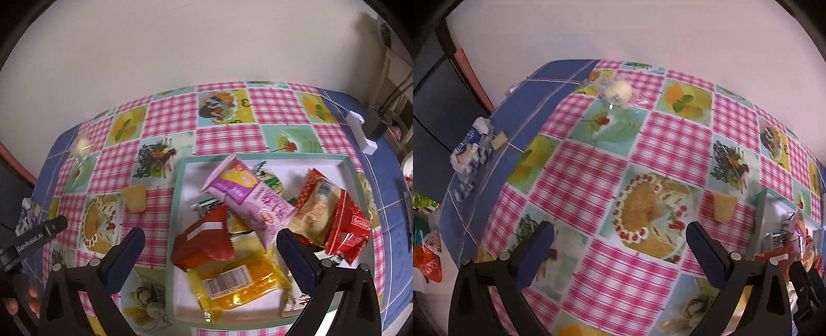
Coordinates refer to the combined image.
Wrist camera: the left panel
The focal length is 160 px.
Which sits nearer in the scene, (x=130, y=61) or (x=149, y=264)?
(x=149, y=264)

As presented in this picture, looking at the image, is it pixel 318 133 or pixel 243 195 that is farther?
pixel 318 133

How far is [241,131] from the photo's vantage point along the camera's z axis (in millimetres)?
285

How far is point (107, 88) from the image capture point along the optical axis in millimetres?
344

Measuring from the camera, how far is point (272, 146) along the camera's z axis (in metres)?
0.261

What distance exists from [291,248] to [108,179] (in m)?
0.329

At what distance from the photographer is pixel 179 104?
342mm

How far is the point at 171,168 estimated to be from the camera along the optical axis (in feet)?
0.875

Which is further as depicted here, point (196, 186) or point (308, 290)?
point (196, 186)

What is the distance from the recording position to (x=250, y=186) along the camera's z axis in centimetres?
15.7

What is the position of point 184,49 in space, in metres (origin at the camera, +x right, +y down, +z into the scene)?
(-0.060, -0.319, 0.281)

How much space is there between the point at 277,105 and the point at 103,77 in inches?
19.12

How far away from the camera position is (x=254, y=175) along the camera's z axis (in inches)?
6.49

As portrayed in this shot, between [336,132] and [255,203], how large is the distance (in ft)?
0.959

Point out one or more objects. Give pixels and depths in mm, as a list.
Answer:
- tray [178,207]: 212 mm

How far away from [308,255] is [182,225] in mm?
174

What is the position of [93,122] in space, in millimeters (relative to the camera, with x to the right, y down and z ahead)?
(-390, -200, 399)

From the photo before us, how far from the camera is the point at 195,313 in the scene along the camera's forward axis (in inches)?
6.05
